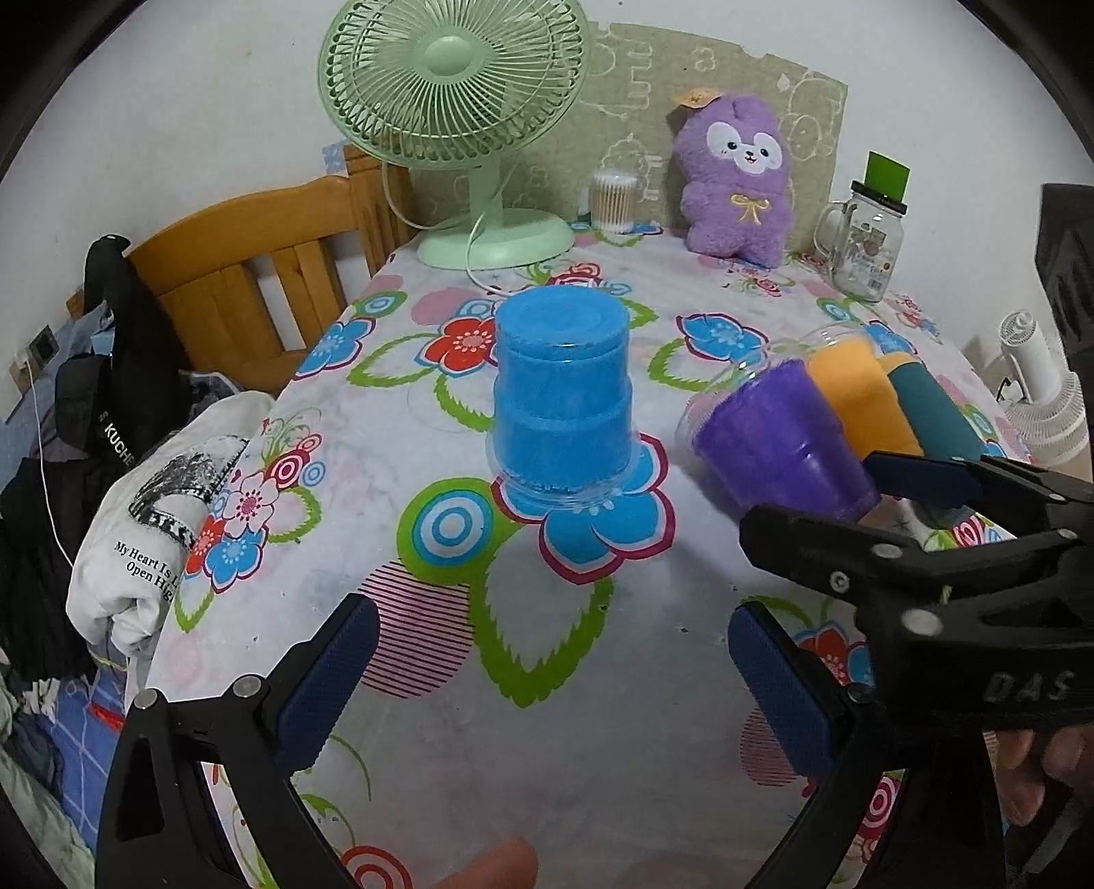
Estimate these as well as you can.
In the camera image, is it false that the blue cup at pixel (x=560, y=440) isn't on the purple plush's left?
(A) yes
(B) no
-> (A) yes
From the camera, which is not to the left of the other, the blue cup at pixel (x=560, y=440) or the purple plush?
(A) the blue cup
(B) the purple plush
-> (B) the purple plush
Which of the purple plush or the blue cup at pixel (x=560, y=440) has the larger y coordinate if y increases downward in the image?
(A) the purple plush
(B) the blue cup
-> (B) the blue cup
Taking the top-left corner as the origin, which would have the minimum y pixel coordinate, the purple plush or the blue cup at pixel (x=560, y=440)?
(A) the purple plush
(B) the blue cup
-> (A) the purple plush
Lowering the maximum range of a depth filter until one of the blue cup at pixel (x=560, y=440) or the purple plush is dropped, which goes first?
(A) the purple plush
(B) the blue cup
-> (A) the purple plush
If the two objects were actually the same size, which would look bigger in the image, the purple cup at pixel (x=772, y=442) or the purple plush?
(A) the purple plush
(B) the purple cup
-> (B) the purple cup
